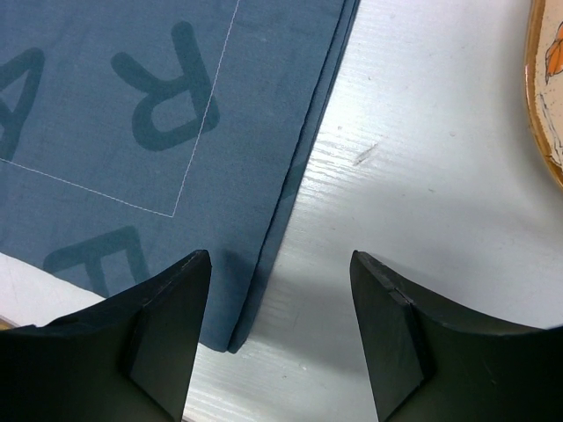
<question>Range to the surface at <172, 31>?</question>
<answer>7 in</answer>
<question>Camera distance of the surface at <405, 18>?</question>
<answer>6 in</answer>
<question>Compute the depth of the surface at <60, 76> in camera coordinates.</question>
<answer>7 in</answer>
